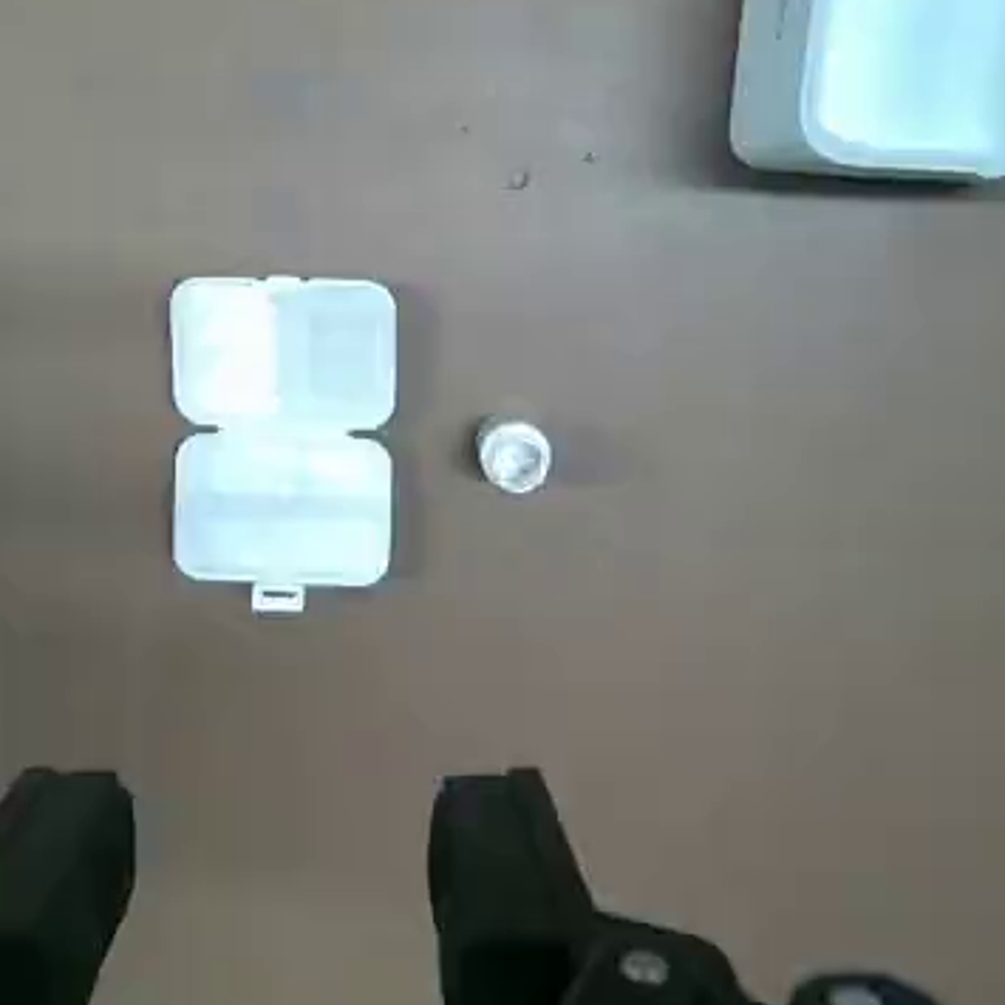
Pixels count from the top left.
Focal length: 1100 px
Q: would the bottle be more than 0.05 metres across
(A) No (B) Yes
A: A
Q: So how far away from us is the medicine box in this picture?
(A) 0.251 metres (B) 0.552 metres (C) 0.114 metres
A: B
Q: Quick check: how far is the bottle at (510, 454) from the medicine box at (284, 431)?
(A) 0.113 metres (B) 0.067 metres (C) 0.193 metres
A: A
